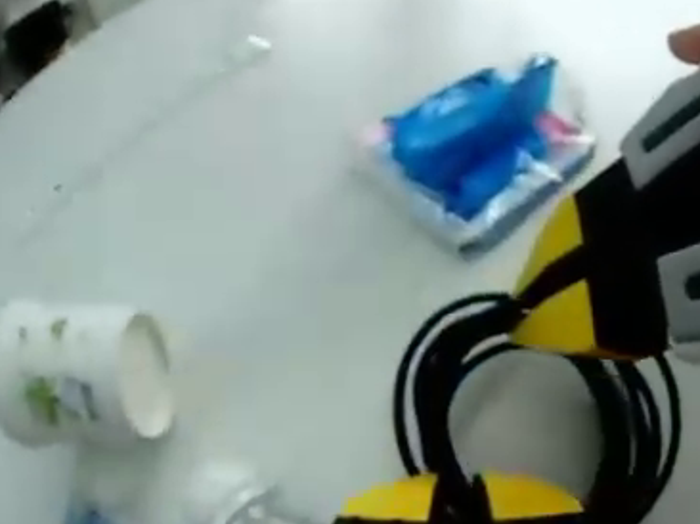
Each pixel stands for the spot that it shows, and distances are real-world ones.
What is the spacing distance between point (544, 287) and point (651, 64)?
0.355 metres

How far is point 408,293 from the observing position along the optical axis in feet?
0.603

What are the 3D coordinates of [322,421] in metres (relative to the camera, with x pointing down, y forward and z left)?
(0.064, 0.158, 0.014)

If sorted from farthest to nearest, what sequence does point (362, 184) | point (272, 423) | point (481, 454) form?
point (362, 184) → point (272, 423) → point (481, 454)

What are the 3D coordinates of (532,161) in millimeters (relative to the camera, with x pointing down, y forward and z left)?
(-59, 206, -99)

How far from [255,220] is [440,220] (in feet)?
0.337

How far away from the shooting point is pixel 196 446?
0.159 m

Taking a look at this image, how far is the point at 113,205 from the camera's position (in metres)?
0.261

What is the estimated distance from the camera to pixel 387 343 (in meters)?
0.172

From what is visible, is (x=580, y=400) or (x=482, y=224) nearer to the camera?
(x=580, y=400)

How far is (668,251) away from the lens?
0.075 meters

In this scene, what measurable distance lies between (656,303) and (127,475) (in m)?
0.221

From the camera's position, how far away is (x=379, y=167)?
0.214m

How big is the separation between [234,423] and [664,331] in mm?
163

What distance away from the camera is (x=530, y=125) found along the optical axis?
0.219 meters

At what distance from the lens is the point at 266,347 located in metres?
0.180

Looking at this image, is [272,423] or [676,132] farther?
[272,423]

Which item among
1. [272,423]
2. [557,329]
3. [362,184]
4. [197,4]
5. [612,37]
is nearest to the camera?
[557,329]

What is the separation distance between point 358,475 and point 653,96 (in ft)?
1.177

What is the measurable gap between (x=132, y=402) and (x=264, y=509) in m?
0.068

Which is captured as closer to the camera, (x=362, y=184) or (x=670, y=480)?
(x=670, y=480)

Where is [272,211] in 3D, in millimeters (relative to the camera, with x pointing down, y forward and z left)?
(-29, 226, 44)

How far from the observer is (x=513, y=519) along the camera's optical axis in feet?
0.222
